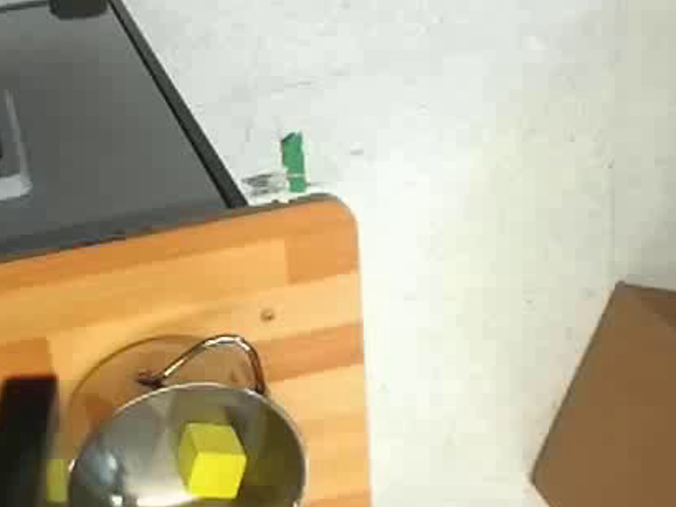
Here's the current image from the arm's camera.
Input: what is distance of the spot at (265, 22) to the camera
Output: Approx. 118.5 centimetres.
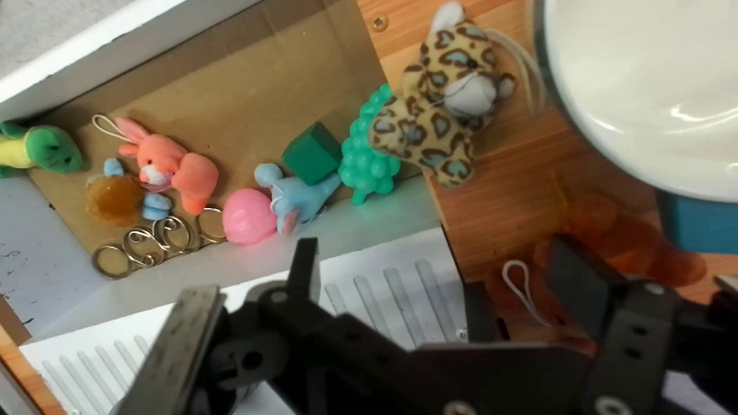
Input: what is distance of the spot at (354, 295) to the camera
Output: Approx. 23.8 centimetres.
